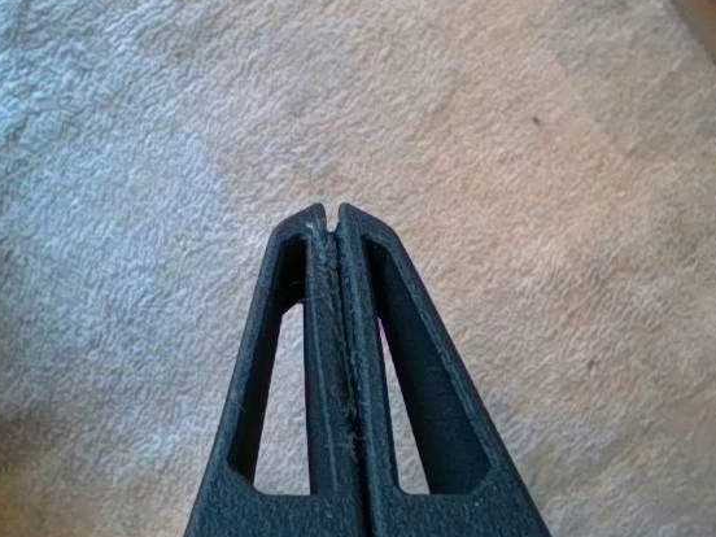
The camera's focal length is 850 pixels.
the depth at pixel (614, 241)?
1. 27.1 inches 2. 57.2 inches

1.

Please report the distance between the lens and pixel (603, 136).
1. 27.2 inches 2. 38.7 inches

1.

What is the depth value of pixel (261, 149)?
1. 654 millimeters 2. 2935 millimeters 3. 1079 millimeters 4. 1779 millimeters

1.

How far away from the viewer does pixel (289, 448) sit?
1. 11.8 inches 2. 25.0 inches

2.

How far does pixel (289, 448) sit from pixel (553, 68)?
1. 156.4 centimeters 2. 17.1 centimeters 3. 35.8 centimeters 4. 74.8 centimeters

3.

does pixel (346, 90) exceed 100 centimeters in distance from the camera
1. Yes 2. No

2.

